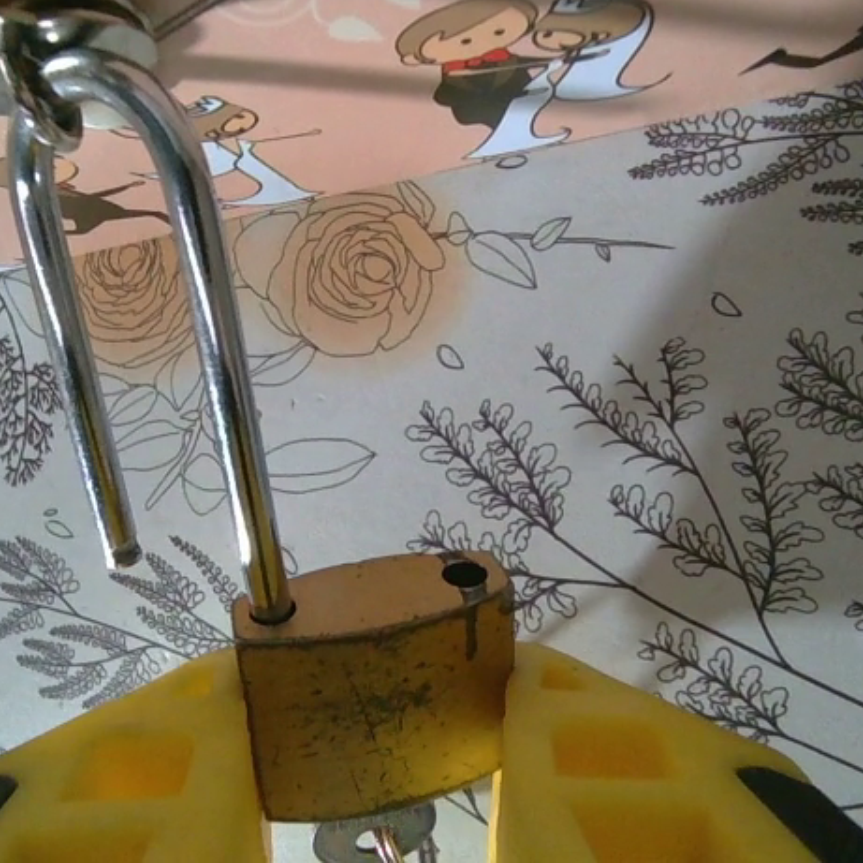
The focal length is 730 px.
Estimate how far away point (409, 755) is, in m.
0.080
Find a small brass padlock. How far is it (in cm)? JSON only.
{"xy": [373, 693], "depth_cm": 7.8}
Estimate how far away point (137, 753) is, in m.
0.070
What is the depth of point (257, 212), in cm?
12.0
